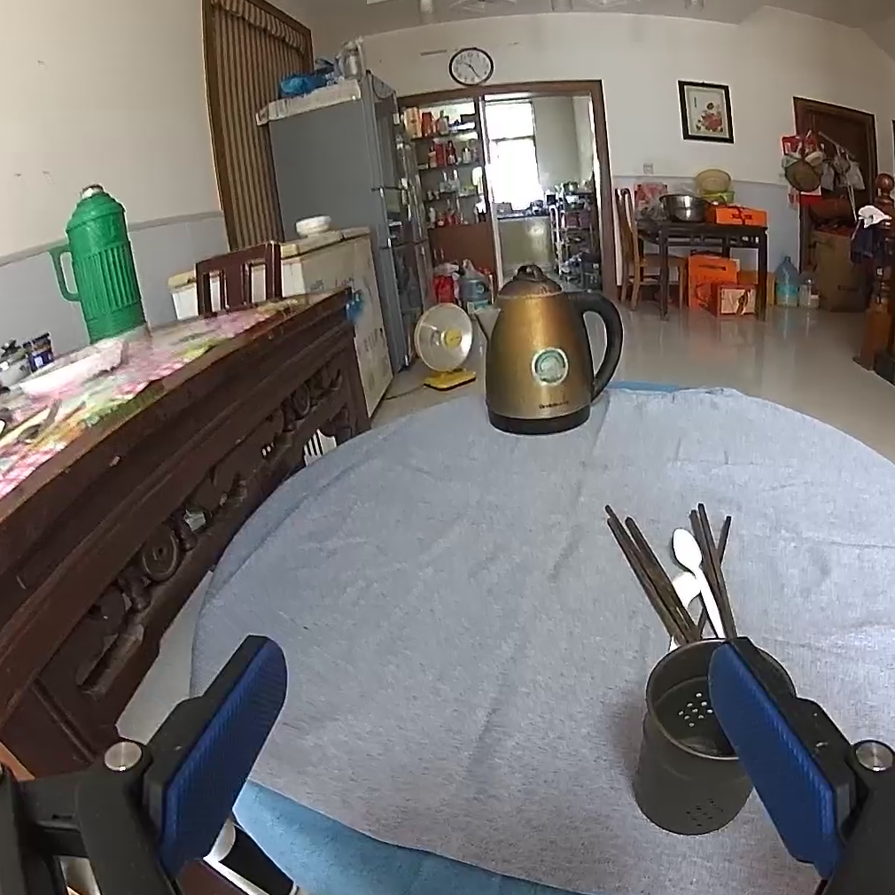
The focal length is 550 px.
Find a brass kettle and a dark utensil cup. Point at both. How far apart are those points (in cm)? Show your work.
Brass kettle: pixel (540, 385), depth ≈ 74.8 cm
Dark utensil cup: pixel (688, 781), depth ≈ 24.0 cm
Difference across the image ≈ 30.0 cm
Depth difference = 74.8 - 24.0 = 50.8 cm
Distance = √(difference across the image² + depth difference²) = √(30.0² + 50.8²) = 59.0 cm
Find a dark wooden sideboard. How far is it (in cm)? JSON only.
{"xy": [132, 504], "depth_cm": 44.2}
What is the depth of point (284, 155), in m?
2.505
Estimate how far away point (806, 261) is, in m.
4.172
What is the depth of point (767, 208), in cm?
399.4
